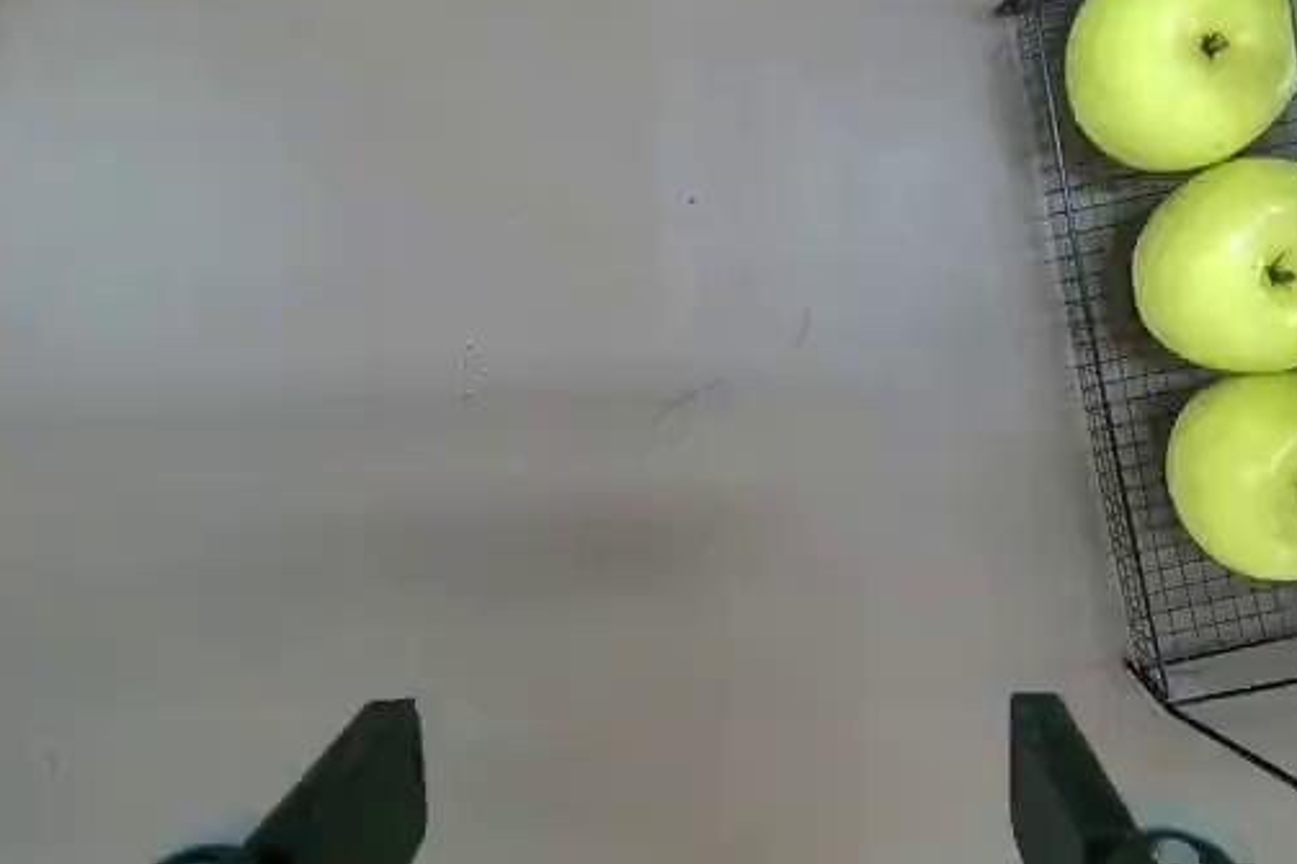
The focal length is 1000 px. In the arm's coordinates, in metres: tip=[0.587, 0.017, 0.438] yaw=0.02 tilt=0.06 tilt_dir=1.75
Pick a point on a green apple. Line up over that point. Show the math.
Green apple: at (1179, 63)
Going straight down, the gripper lands at: (774, 403)
Gap right in the picture ≈ 0.193 m
Gap up in the picture ≈ 0.169 m
Picture right, in the arm's axes = (cos(yaw), sin(yaw)) = (cos(0.02), sin(0.02)) = (1.000, 0.020)
Picture up, in the arm's axes = (-sin(yaw), cos(yaw)) = (-0.020, 1.000)
Move = gap right × picture right + gap up × picture up = 0.193 × (1.000, 0.020) + 0.169 × (-0.020, 1.000) = (0.190, 0.173) m
Goal = tip + move = (0.587, 0.017) + (0.190, 0.173) = (0.777, 0.190) m
Length of the move = √(0.190² + 0.173²) = 0.257 m
Lined up before the move (within 0.02 m)? 0.257 ≥ 0.02, so no
